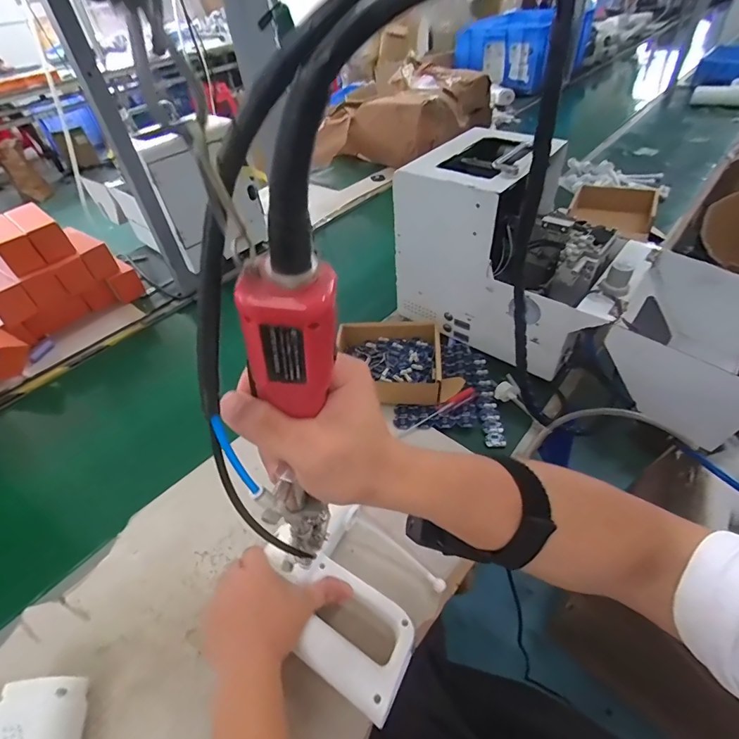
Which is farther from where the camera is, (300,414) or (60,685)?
(60,685)

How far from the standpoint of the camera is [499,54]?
1.544m

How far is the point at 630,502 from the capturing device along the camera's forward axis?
301 mm

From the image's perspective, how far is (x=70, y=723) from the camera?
36.2cm

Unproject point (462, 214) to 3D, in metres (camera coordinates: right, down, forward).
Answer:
(0.125, -0.208, 0.552)

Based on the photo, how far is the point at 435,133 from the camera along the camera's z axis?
112.1 centimetres

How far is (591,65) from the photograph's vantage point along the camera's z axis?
6.044ft

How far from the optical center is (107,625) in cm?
44.7

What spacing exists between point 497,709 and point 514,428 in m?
0.357

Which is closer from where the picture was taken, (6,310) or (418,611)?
(418,611)

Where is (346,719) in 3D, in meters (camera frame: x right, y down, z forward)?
(-0.021, 0.324, 0.381)

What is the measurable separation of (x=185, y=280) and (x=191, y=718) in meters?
0.778

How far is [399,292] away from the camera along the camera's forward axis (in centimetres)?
73.3

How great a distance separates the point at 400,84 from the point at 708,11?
1.534 metres

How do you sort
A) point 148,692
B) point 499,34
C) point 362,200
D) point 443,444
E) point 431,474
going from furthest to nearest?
point 499,34 > point 362,200 > point 443,444 > point 148,692 > point 431,474

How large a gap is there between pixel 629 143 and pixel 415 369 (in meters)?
1.157

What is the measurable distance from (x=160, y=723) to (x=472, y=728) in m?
0.353

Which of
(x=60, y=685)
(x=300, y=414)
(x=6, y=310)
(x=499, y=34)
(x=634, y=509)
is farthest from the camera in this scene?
(x=499, y=34)

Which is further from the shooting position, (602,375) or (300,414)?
(602,375)

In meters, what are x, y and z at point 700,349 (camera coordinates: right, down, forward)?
(0.554, -0.034, 0.689)

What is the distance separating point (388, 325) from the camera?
0.689 meters

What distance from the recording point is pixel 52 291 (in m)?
0.795

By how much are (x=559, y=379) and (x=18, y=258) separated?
986mm
